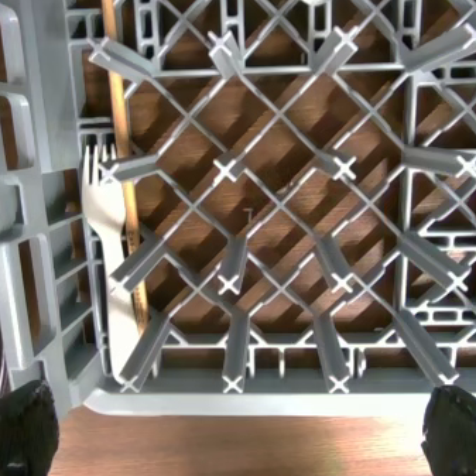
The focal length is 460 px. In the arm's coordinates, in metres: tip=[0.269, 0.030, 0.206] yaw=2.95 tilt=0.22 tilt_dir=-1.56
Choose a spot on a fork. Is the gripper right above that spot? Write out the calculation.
Fork: pixel (106, 204)
Going straight down, the gripper lands at: (258, 226)
Error right in the picture ≈ -0.093 m
Error up in the picture ≈ 0.016 m
Picture right, in the arm's axes = (cos(yaw), sin(yaw)) = (cos(2.95), sin(2.95)) = (-0.982, 0.190)
Picture up, in the arm's axes = (-sin(yaw), cos(yaw)) = (-0.190, -0.982)
Move = error right × picture right + error up × picture up = -0.093 × (-0.982, 0.190) + 0.016 × (-0.190, -0.982) = (0.088, -0.033) m
Goal = tip + move = (0.269, 0.030) + (0.088, -0.033) = (0.357, -0.003) m
Length of the move = √(0.088² + (-0.033)²) = 0.094 m
Lined up (within 0.02 m)? 0.094 ≥ 0.02, so no
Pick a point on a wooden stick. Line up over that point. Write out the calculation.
Wooden stick: pixel (109, 16)
Going straight down, the gripper lands at: (258, 226)
Error right in the picture ≈ -0.085 m
Error up in the picture ≈ 0.124 m
Picture right, in the arm's axes = (cos(yaw), sin(yaw)) = (cos(2.95), sin(2.95)) = (-0.982, 0.190)
Picture up, in the arm's axes = (-sin(yaw), cos(yaw)) = (-0.190, -0.982)
Move = error right × picture right + error up × picture up = -0.085 × (-0.982, 0.190) + 0.124 × (-0.190, -0.982) = (0.060, -0.138) m
Goal = tip + move = (0.269, 0.030) + (0.060, -0.138) = (0.329, -0.108) m
Length of the move = √(0.060² + (-0.138)²) = 0.150 m
Lined up before moving (within 0.02 m)? 0.150 ≥ 0.02, so no
